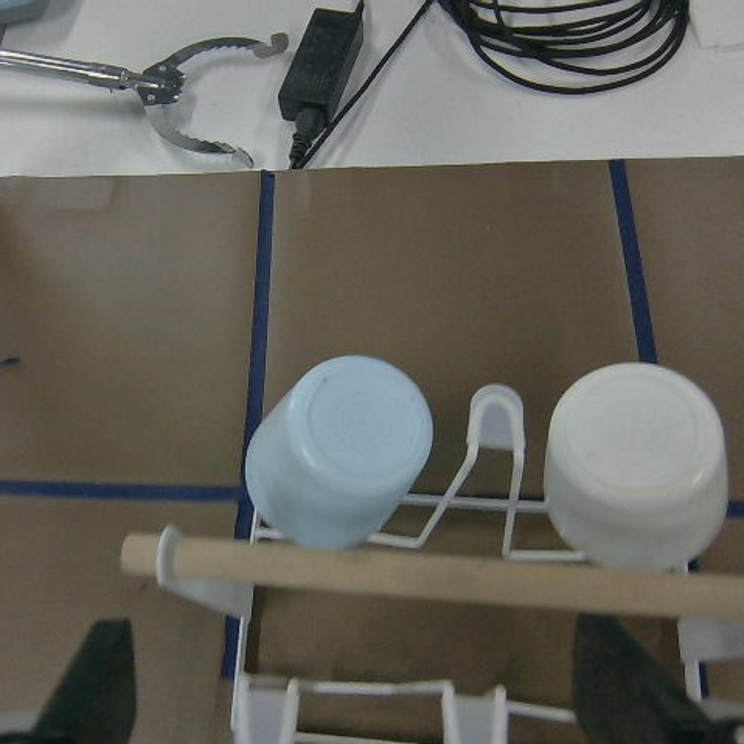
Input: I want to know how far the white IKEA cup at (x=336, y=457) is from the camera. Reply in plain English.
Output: Somewhere near 26.7 centimeters.
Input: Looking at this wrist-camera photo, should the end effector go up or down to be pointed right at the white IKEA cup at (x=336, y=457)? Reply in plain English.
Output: Up, as the camera sees it.
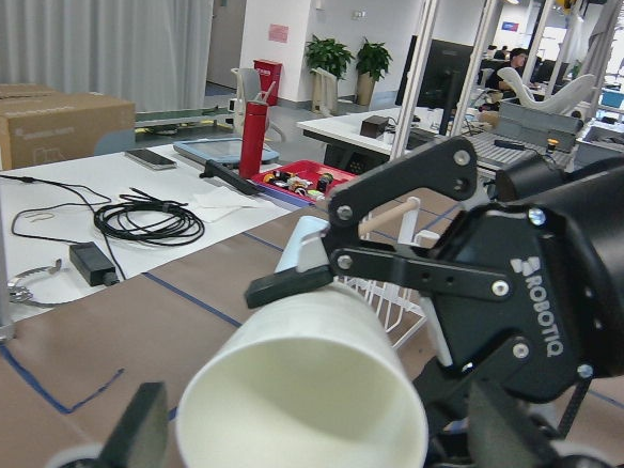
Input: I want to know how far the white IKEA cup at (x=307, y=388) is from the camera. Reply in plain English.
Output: Somewhere near 19.6 centimeters.
